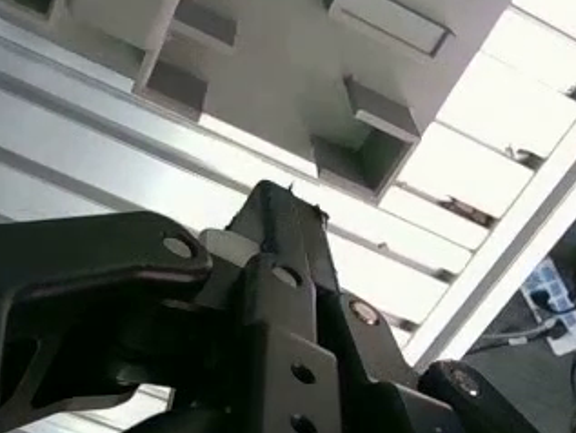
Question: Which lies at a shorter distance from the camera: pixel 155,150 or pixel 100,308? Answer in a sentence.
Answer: Pixel 100,308 sits closer.

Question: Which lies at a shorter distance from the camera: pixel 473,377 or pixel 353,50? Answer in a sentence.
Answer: Pixel 473,377 sits closer.

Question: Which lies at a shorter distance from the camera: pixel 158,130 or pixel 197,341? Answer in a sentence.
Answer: Pixel 197,341 sits closer.

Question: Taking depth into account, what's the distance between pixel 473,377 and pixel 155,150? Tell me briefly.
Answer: ~277 millimeters

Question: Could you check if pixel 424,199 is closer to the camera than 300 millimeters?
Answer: No.

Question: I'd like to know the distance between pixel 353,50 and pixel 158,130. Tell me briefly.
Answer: About 105 millimeters.

